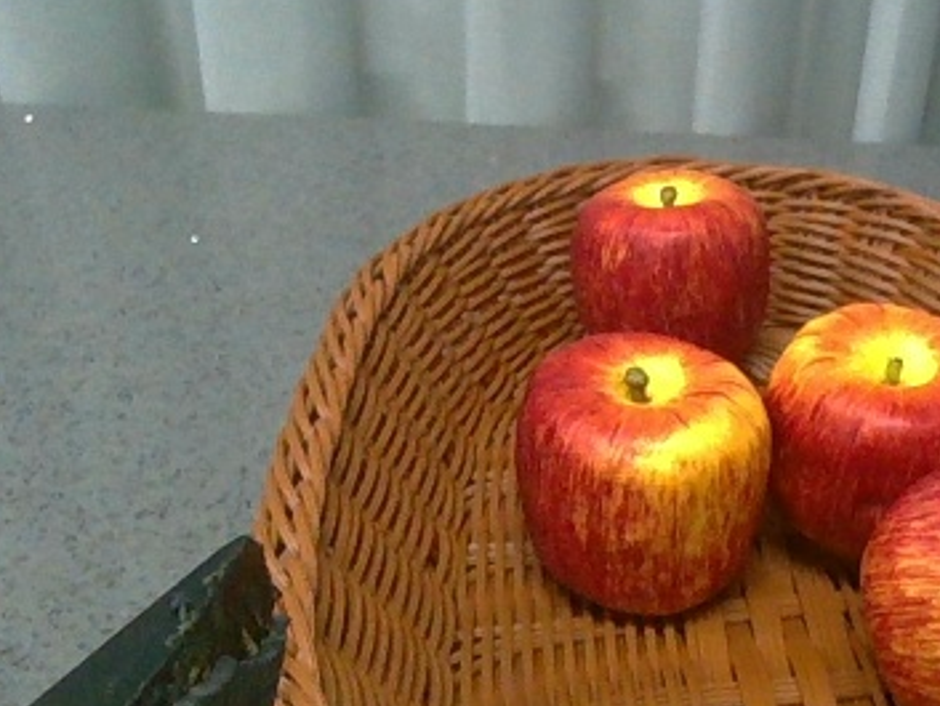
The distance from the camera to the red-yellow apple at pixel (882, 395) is 26.9 centimeters.
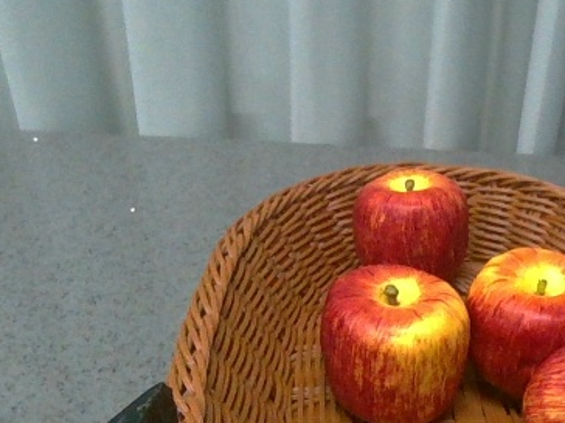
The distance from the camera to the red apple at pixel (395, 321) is 26.4 centimeters.
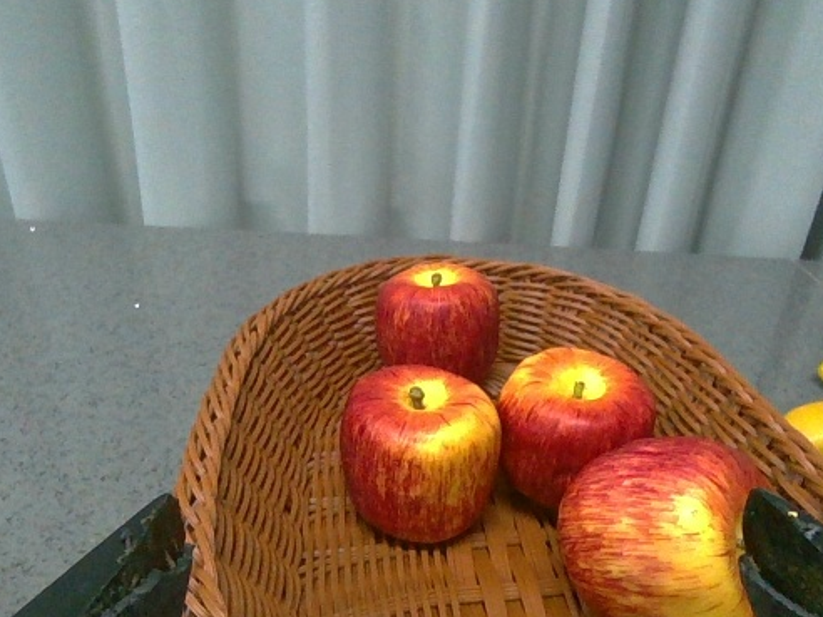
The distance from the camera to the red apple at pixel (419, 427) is 26.2 centimeters.
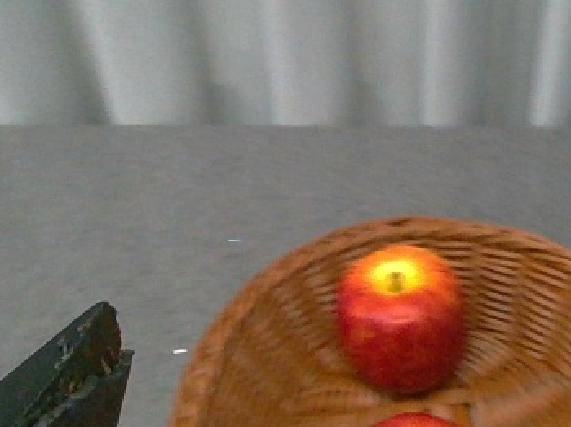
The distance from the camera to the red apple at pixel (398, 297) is 32.1 centimeters.
